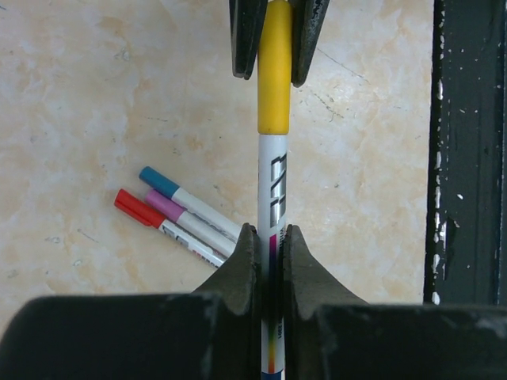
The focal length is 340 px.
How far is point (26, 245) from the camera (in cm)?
25.9
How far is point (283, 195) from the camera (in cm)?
11.9
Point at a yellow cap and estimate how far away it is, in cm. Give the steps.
Position in the image: (273, 69)
Edge pixels: (257, 67), (291, 67)
Span in pixels = 291 - 257 = 34 px
Physical span ≈ 1.1 cm
Depth = focal length * physical span / span in pixels = 340 * 1.1 / 34 = 11.0 cm
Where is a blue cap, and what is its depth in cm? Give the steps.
Position in the image: (152, 177)
Edge pixels: (142, 170), (173, 192)
Span in pixels = sqrt((173 - 142)^2 + (192 - 170)^2) = 38 px
Physical span ≈ 2.9 cm
Depth = focal length * physical span / span in pixels = 340 * 2.9 / 38 = 25.9 cm
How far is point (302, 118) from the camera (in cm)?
29.1
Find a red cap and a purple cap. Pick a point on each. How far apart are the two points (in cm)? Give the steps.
Red cap: pixel (126, 202), depth ≈ 26.0 cm
Purple cap: pixel (162, 203), depth ≈ 26.5 cm
Gap in the image plane ≈ 2.6 cm
Depth gap = 26.5 - 26.0 = 0.5 cm
Distance = sqrt(gap in the image plane^2 + depth gap^2) = sqrt(2.6^2 + 0.5^2) = 2.6 cm
